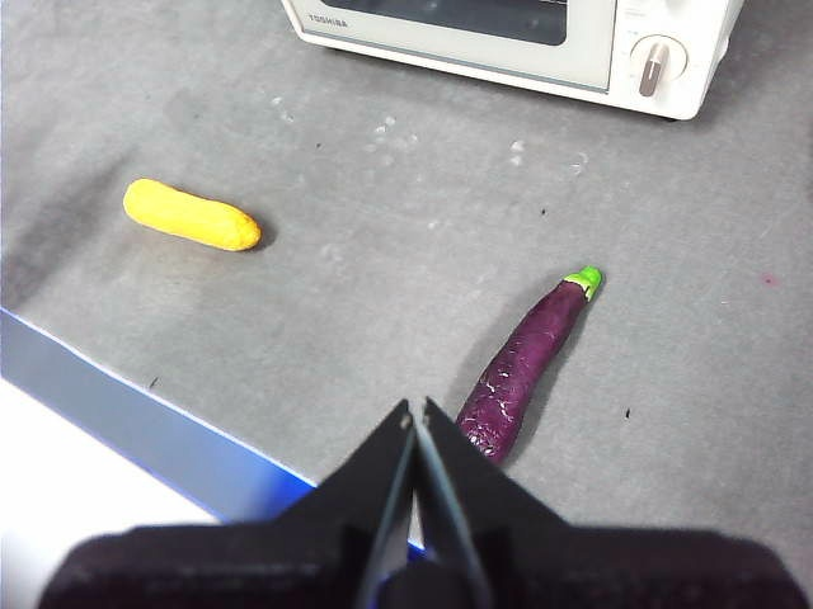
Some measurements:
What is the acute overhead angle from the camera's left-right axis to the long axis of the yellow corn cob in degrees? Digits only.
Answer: 25
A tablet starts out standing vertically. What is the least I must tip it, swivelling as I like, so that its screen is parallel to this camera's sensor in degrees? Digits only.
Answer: 62
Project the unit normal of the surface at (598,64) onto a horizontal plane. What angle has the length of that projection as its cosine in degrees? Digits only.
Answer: 1
